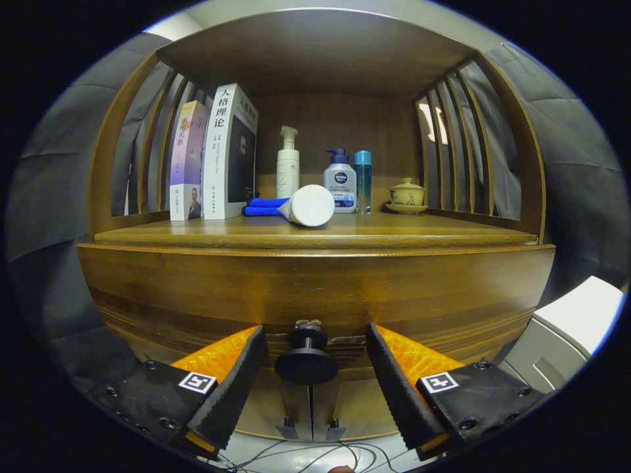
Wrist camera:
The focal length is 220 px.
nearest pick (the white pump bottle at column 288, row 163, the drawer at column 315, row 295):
drawer
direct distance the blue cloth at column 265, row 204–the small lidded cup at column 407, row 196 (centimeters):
26.0
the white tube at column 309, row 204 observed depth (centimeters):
17.7
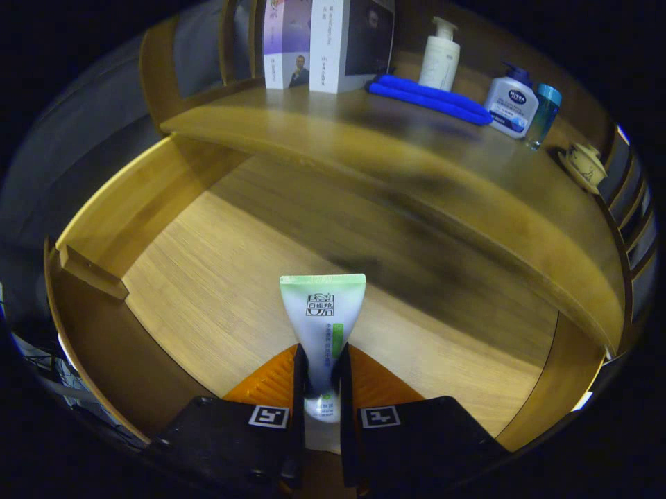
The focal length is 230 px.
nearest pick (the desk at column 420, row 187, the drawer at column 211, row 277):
desk
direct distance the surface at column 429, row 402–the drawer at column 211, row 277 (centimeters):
19.3
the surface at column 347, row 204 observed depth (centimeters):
23.1
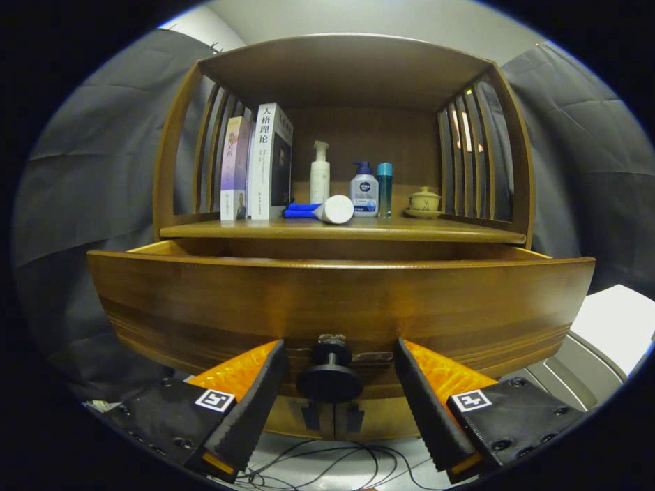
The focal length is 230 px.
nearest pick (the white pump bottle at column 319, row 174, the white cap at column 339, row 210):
white cap
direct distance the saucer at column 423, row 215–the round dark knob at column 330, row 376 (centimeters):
45.1
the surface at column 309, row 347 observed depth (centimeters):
14.4
